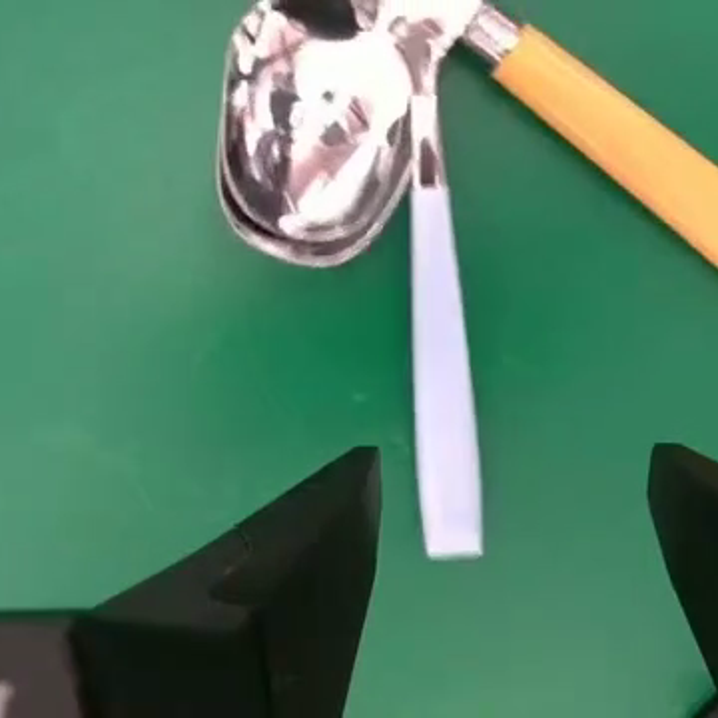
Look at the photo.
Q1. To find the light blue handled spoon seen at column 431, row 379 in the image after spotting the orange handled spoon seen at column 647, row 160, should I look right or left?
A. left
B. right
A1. A

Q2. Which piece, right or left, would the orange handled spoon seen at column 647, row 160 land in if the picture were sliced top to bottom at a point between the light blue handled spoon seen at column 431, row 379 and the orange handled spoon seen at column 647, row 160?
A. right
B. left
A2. A

